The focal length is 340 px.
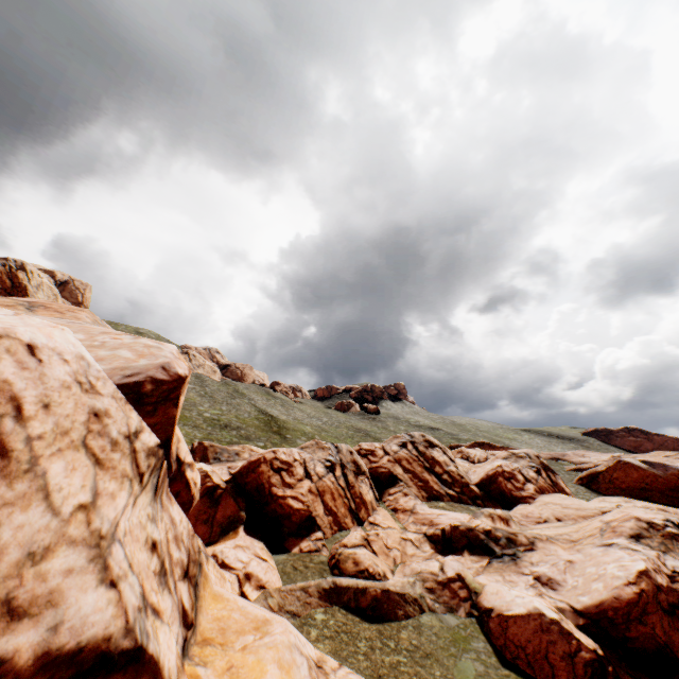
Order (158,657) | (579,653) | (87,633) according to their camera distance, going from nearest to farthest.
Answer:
(87,633)
(158,657)
(579,653)

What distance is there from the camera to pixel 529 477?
44.0m

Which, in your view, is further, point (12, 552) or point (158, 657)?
point (158, 657)

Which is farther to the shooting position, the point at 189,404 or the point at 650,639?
the point at 189,404

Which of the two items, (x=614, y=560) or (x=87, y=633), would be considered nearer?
(x=87, y=633)

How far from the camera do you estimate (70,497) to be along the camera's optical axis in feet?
20.2

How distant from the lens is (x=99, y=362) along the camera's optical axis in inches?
462

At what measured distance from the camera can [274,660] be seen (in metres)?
9.47

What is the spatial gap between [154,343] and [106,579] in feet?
32.6

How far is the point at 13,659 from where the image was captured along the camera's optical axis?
182 inches

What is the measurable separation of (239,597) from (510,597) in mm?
17104

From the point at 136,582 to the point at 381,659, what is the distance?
16.5m

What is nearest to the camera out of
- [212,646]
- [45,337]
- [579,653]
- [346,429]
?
[45,337]

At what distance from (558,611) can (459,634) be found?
239 inches

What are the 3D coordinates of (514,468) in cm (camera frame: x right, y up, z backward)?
(2329, -1720, -4531)

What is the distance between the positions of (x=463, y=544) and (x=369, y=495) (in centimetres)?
987

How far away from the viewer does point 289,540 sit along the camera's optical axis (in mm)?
26734

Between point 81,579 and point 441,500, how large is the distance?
4100cm

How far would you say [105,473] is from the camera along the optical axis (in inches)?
282

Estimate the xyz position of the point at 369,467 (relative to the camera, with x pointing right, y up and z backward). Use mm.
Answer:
(3782, -15992, -42469)

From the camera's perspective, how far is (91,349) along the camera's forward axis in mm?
12625

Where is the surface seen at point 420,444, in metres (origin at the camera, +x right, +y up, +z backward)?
(11.07, -14.26, -46.31)

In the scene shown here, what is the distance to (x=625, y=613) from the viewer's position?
18.0m
